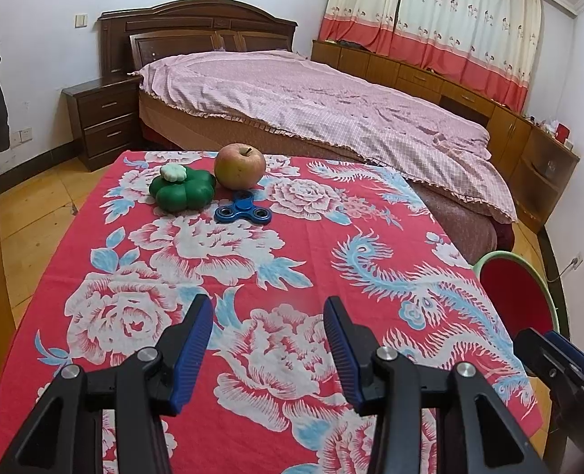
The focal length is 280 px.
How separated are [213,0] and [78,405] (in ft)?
8.249

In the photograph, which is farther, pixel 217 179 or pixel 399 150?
pixel 399 150

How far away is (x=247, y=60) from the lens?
171.4cm

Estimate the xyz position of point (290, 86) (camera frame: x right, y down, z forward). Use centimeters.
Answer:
(0.5, -84.3, 139.2)

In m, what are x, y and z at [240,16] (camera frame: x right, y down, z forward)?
(-0.417, -1.956, 1.846)

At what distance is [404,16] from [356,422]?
3.754 metres

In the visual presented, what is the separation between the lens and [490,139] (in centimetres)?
221.4

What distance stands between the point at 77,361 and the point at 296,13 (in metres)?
3.454

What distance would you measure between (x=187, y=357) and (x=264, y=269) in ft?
0.708

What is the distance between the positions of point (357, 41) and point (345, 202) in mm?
3294

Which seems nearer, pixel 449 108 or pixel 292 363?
pixel 292 363

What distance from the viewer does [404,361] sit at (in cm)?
7.6

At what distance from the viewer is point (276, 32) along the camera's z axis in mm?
2279

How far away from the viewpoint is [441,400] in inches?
2.63

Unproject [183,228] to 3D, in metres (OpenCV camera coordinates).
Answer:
(-0.133, -0.010, 0.322)

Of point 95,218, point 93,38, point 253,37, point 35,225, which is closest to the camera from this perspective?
point 95,218

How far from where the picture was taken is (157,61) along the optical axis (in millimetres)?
1374

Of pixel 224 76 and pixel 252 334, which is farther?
pixel 224 76

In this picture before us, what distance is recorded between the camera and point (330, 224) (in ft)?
1.229

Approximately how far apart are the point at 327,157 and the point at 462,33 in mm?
3002

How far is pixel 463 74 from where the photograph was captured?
2321 mm

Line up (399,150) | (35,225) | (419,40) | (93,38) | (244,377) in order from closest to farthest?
(244,377) < (399,150) < (35,225) < (93,38) < (419,40)

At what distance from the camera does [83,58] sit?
3.618 feet
